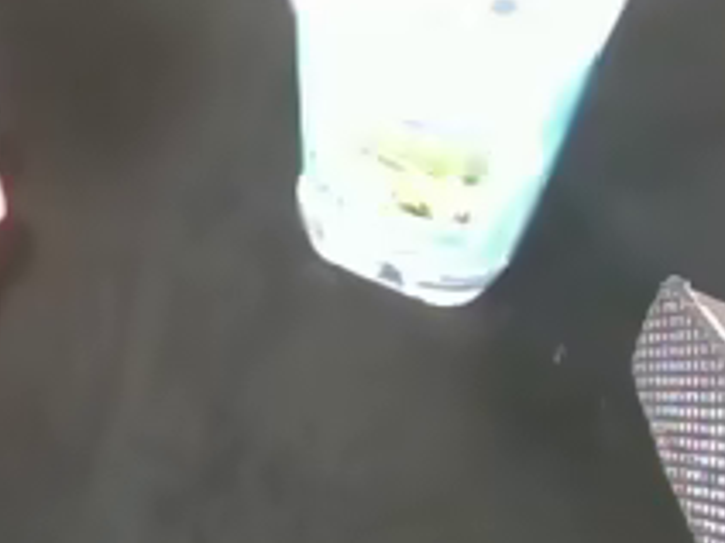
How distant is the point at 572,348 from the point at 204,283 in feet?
0.323

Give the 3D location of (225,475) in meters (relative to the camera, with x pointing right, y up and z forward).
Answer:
(-0.036, -0.053, 0.287)

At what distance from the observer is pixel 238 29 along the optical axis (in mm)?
343

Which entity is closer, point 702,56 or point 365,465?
point 365,465

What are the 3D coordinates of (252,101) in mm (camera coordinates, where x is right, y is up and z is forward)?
(-33, 50, 333)

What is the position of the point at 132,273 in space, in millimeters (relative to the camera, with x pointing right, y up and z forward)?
(-65, 0, 311)

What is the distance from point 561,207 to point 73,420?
5.67 inches

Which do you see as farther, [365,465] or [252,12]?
[252,12]

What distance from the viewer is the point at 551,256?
0.314 metres

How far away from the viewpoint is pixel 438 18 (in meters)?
0.202

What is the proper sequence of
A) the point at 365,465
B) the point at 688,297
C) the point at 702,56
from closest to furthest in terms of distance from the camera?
the point at 688,297, the point at 365,465, the point at 702,56

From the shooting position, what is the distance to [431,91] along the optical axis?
0.218 m

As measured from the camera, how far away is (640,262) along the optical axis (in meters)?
0.313

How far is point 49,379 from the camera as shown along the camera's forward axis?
0.297 metres

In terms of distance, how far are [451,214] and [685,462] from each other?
0.135 meters

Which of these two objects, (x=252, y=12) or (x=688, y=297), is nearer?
(x=688, y=297)

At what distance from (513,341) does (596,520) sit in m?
0.050

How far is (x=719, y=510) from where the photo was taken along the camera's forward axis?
12.0 cm

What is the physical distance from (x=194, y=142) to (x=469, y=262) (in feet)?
0.308

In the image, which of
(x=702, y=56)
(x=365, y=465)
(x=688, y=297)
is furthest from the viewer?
(x=702, y=56)

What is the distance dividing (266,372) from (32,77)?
0.120 metres

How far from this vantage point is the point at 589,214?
0.319 m

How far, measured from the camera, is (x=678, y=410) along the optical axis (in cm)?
13.0
